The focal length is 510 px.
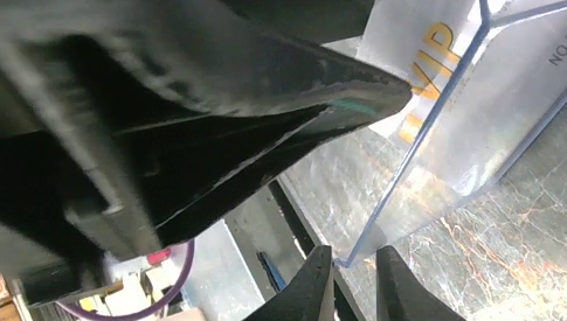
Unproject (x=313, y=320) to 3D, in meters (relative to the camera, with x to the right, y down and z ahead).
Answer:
(0.005, 0.028, 0.087)

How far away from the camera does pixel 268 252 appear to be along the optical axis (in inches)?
14.96

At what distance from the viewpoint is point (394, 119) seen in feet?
0.592

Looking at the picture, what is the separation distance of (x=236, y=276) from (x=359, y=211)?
25.7 centimetres

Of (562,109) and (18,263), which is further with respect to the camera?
(562,109)

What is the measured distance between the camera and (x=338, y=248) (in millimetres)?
284

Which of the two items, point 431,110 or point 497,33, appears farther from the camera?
point 431,110

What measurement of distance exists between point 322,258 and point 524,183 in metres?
0.074

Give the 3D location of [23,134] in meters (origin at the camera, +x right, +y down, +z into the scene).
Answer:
(-0.037, -0.003, 0.079)

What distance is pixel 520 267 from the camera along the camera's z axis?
163 mm

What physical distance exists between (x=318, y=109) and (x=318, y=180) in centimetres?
16.1

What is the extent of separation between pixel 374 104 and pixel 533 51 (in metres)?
0.043

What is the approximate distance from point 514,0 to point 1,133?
0.358 feet

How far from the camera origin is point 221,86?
6.3cm

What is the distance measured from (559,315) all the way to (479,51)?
0.093 metres

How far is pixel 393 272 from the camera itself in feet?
0.360

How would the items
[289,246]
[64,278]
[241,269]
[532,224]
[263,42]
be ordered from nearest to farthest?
[263,42]
[64,278]
[532,224]
[289,246]
[241,269]

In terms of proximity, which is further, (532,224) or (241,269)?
(241,269)

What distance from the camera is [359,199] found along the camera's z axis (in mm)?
246

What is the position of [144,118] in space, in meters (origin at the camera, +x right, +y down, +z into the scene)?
(-0.018, -0.006, 0.073)

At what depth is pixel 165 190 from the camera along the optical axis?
0.109 m

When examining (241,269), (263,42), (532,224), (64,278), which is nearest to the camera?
(263,42)

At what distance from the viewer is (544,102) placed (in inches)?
5.23
